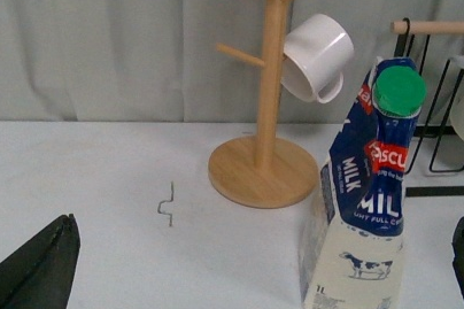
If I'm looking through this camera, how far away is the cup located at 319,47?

Looks like 45.7 cm.

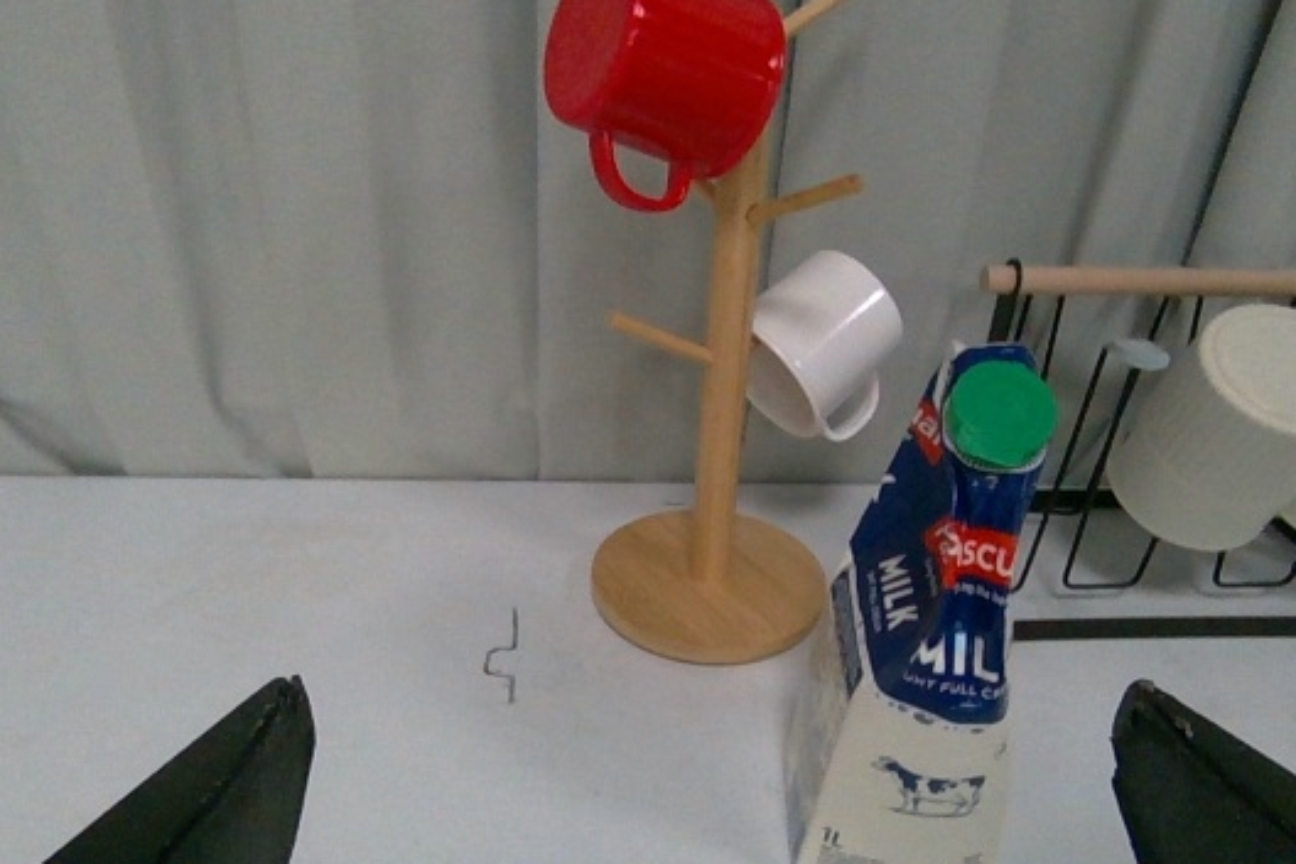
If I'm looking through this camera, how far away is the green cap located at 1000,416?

Looks like 27.8 cm.

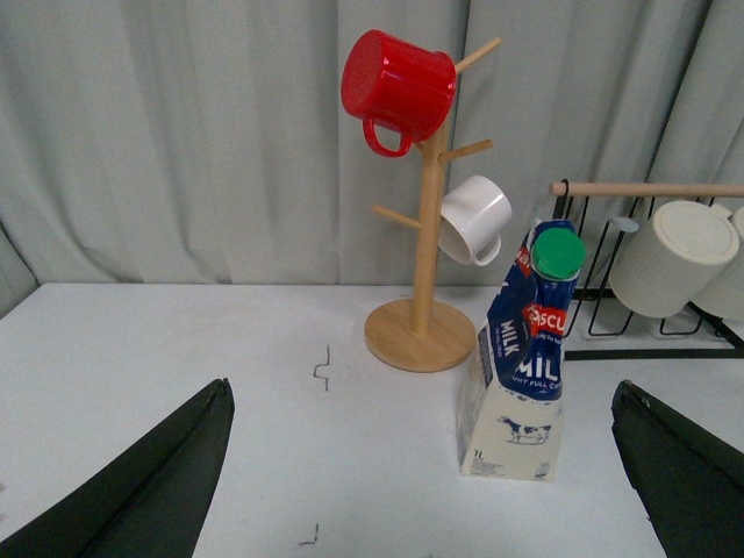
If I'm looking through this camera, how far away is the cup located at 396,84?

Looks like 34.3 cm.

